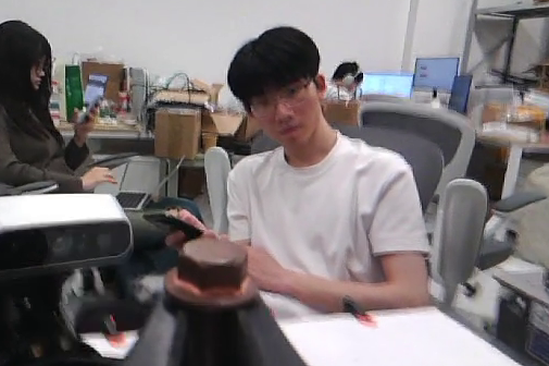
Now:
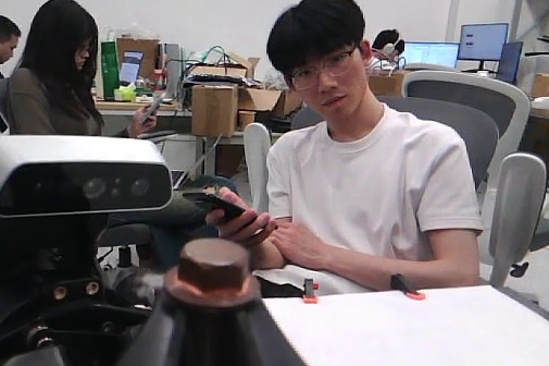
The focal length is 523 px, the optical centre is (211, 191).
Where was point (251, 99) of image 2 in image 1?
[214, 123]
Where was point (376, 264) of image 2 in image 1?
[331, 287]
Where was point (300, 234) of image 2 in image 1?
[259, 258]
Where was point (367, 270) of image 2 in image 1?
[323, 293]
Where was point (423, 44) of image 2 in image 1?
[380, 75]
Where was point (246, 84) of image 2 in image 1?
[209, 110]
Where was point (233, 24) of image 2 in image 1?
[197, 51]
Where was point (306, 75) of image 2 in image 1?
[263, 105]
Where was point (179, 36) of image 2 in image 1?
[144, 61]
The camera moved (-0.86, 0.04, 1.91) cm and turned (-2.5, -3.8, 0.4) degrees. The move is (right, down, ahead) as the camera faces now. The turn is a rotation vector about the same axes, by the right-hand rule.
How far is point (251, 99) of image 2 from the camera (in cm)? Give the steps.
In image 1: (214, 123)
Lens distortion: small
With the camera's turn undone = (214, 123) rotated by (2.5, 3.8, -0.4) degrees = (248, 99)
Parallax in x = 248 - 251 = -3 px, too small to triangulate
Depth ≈ 209.9 cm
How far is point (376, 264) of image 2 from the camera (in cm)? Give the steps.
In image 1: (331, 287)
Lens distortion: small
With the camera's turn undone = (331, 287) rotated by (2.5, 3.8, -0.4) degrees = (368, 264)
Parallax in x = 368 - 376 = -8 px, too small to triangulate
Depth ≈ 86.1 cm
